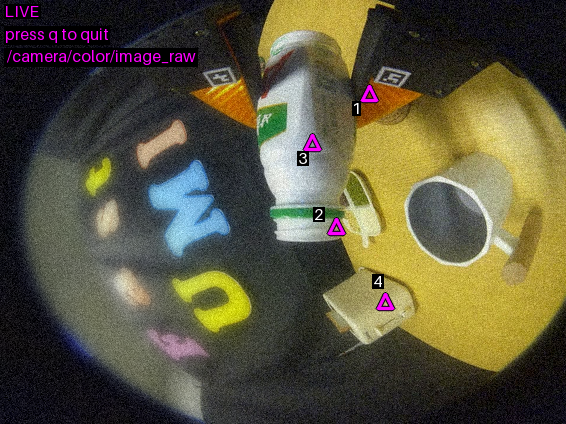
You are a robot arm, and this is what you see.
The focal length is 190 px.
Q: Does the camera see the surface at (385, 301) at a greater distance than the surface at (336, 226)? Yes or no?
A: Yes.
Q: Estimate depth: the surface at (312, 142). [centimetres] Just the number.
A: 7.9
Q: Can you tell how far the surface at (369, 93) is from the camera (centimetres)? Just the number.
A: 7.9
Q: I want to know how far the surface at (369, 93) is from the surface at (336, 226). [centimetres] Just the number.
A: 8.6
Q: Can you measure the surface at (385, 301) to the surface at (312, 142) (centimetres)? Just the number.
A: 41.1
